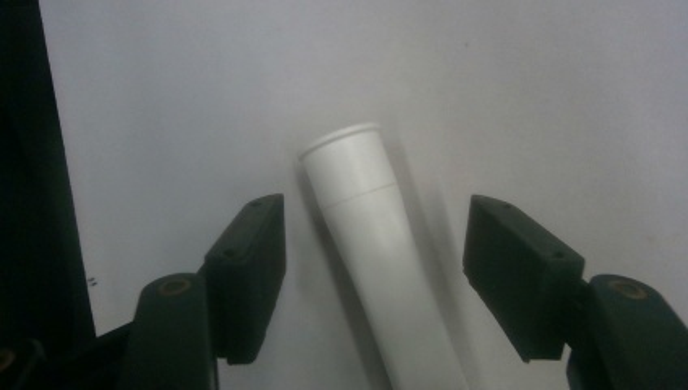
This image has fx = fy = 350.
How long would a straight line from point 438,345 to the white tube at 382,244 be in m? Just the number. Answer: 0.032
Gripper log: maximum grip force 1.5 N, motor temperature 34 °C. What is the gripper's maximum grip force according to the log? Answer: The gripper's maximum grip force is 1.5 N.
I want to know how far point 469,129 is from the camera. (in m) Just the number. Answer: 0.123
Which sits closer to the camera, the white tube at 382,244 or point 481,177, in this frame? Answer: white tube at 382,244
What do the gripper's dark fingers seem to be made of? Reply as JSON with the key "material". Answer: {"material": "plastic"}
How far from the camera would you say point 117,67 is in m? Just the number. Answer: 0.122
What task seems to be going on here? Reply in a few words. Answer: Picking up an object
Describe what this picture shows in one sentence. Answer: A smooth white cylindrical object lies on a pale, plain surface between the two dark fingers of a gripper.
